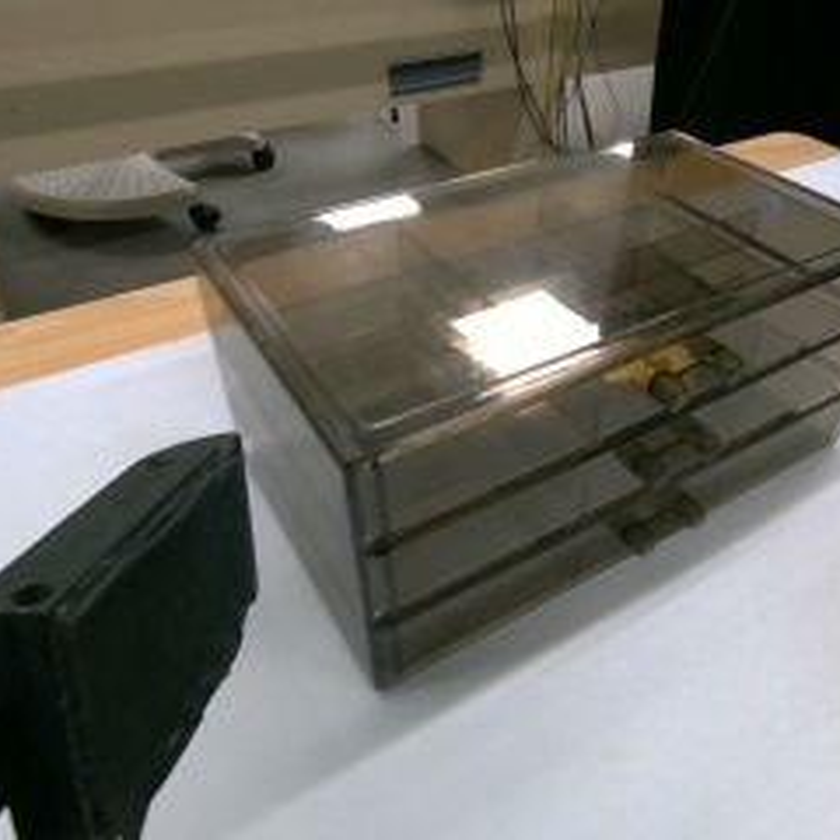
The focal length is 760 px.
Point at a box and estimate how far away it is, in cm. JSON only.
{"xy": [547, 390], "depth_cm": 21.4}
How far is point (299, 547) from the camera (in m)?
0.281
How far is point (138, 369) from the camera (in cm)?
37.1
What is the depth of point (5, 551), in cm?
28.6
